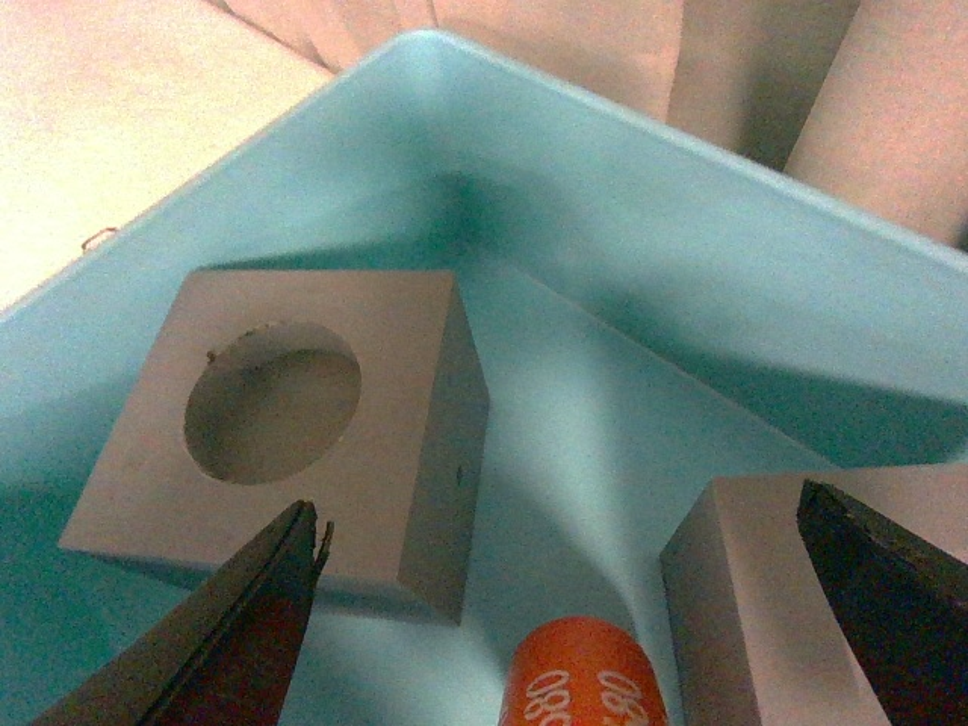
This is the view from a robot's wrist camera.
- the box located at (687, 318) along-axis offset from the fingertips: 134 millimetres.
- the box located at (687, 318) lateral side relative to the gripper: Right.
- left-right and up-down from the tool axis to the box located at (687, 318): Right by 69 millimetres and down by 28 millimetres.
